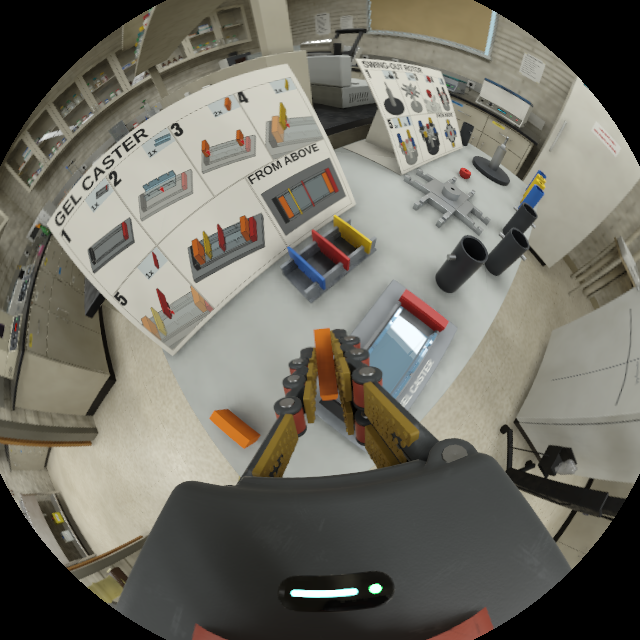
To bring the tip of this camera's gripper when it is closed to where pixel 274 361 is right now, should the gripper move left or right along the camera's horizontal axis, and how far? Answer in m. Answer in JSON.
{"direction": "left", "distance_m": 0.066}

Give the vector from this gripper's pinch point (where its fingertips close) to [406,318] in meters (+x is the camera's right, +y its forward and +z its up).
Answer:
(0.112, 0.106, 0.037)

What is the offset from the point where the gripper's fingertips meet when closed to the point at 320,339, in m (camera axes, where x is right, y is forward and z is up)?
(-0.004, 0.017, 0.018)

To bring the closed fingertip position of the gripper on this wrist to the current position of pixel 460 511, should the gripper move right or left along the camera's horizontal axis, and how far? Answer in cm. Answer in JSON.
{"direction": "right", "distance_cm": 2.4}

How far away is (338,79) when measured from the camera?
32.9 centimetres

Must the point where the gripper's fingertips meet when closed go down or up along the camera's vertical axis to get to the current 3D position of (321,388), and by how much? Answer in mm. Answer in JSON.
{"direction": "down", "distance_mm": 19}

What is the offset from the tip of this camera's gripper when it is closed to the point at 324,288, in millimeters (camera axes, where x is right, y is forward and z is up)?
(2, 123, 78)

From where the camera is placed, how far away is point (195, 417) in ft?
3.48

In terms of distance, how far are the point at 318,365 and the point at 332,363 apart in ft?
0.04

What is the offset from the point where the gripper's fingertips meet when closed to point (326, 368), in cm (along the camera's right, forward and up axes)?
(0.1, 0.5, -0.4)

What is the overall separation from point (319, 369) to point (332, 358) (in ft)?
0.05

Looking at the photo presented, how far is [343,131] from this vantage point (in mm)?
443

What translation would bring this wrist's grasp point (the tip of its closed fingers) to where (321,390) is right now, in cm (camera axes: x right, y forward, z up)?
(-0.3, -0.3, -2.1)

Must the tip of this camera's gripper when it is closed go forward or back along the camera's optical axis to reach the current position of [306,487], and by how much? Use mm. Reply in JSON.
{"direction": "back", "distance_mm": 122}

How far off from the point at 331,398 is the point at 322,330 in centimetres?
6.3

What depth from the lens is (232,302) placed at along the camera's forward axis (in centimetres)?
31.5

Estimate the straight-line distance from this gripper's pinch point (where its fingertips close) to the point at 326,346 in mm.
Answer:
19

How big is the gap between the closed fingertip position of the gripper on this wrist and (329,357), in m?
0.01

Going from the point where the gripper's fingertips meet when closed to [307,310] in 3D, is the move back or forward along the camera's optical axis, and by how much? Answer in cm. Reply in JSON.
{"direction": "forward", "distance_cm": 13.7}

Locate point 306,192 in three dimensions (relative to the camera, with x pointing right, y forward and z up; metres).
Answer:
(-0.021, 0.298, 0.203)
